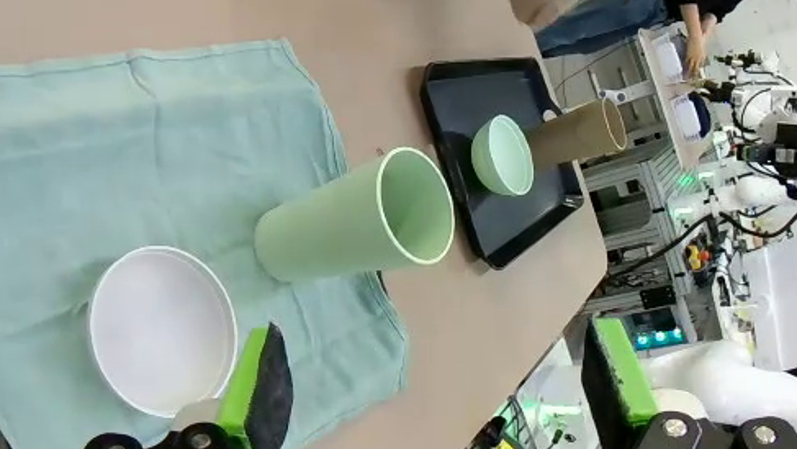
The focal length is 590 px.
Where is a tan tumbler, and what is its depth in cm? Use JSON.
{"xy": [593, 131], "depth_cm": 88.2}
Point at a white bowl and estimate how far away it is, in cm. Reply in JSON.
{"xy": [162, 333], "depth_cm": 37.6}
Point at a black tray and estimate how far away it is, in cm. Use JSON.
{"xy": [462, 92], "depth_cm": 86.5}
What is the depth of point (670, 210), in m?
2.513
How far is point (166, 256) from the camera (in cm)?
37.5
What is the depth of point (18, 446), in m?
0.262
